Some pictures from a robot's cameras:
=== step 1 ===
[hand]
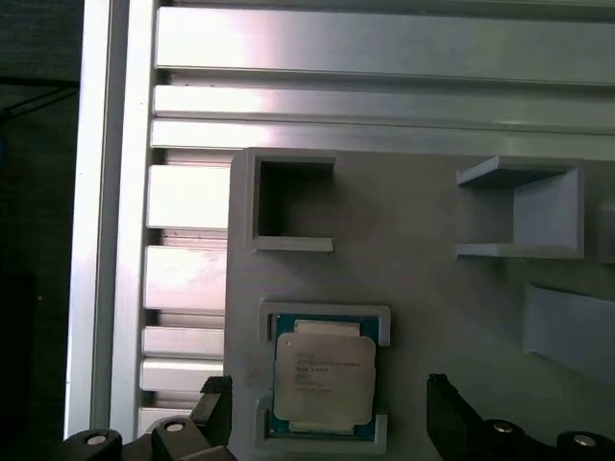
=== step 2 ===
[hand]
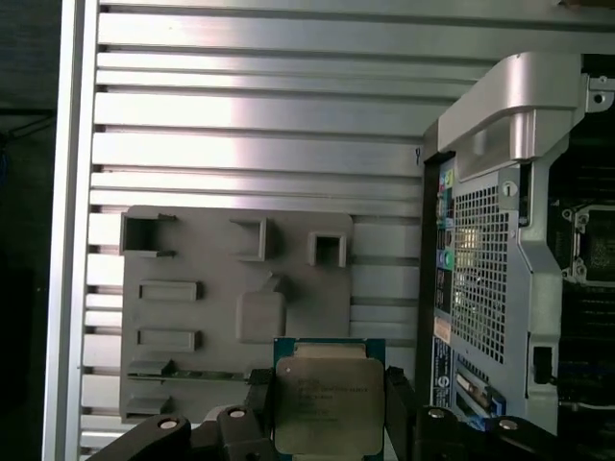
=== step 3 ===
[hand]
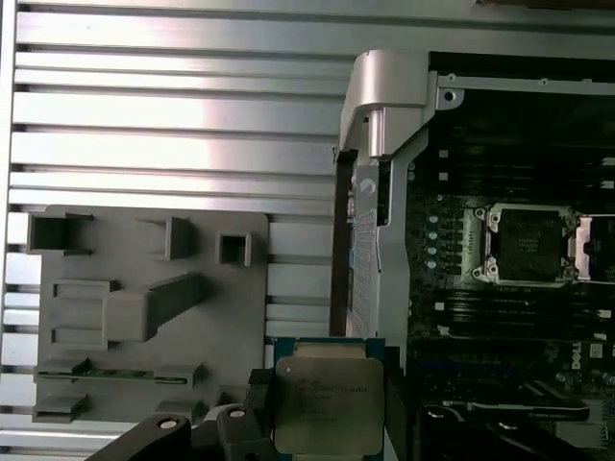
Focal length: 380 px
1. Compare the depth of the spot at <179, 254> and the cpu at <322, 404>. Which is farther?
the spot at <179, 254>
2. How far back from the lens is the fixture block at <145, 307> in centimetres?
22.7 cm
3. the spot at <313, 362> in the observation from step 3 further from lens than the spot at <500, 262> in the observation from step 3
nope
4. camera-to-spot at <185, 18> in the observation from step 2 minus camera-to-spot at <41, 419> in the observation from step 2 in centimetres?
-83.3 cm
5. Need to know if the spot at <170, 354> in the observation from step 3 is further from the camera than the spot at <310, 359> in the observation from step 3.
yep
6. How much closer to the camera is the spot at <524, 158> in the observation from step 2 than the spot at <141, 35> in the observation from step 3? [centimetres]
16.5 cm
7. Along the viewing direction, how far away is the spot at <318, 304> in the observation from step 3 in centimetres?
37.2 cm
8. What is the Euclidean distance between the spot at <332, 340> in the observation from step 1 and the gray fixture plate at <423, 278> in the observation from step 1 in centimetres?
5.3 cm
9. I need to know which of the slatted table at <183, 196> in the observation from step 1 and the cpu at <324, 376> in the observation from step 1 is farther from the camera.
the slatted table
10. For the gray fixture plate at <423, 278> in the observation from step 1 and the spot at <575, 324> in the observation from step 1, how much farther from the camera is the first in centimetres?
3.1 cm
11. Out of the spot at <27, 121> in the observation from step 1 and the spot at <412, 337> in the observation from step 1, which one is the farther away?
the spot at <27, 121> in the observation from step 1
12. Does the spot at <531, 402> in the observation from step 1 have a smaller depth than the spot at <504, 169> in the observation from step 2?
yep
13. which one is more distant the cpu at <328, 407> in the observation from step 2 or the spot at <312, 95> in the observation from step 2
the spot at <312, 95> in the observation from step 2
